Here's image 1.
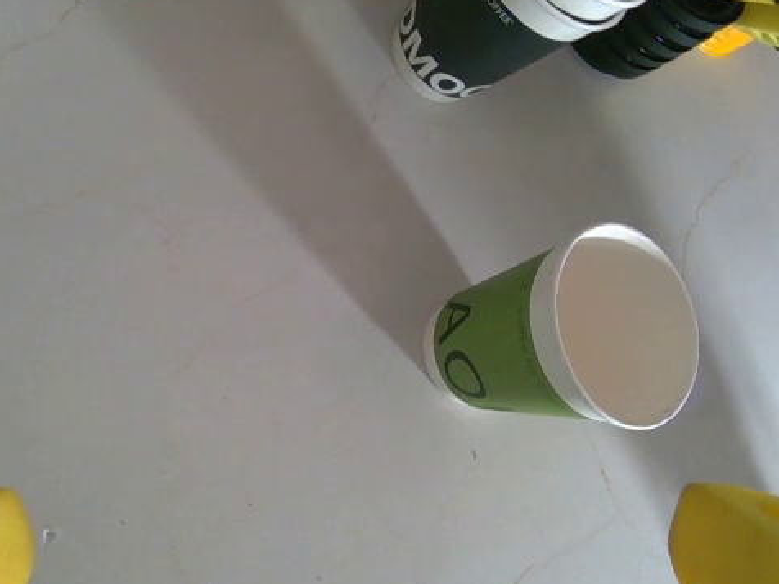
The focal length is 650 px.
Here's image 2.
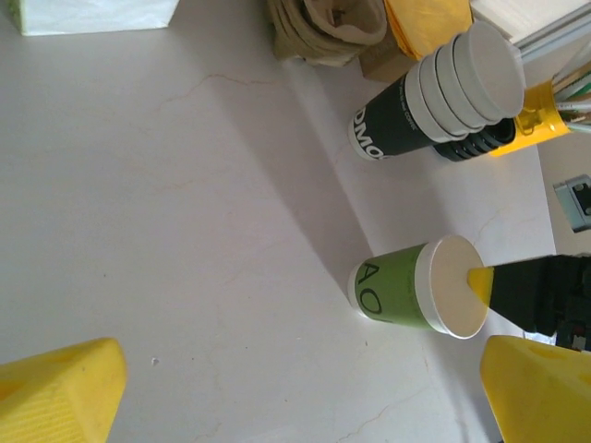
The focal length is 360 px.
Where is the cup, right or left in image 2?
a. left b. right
b. right

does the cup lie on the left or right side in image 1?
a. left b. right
b. right

